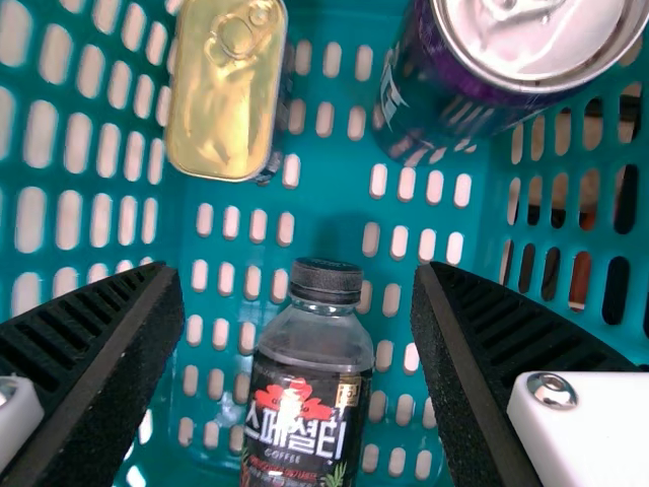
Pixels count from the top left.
Work out which of the yellow-topped tin seen at [227, 85] and the dark purple can seen at [455, 92] is closer to the camera.
the dark purple can
Is point [404, 238] or the bottle seen at [310, 405] the nearer one?
the bottle seen at [310, 405]
Looking at this photo, what's the depth of point [308, 199]? Round it.
~10 inches
More than 3.6 inches between the camera and point [247, 472]?
yes
how far point [386, 450] from the bottle seen at [310, 405]
Round it.
~4 inches
dist the dark purple can seen at [455, 92] to point [247, 472]? Round it.
~8 inches
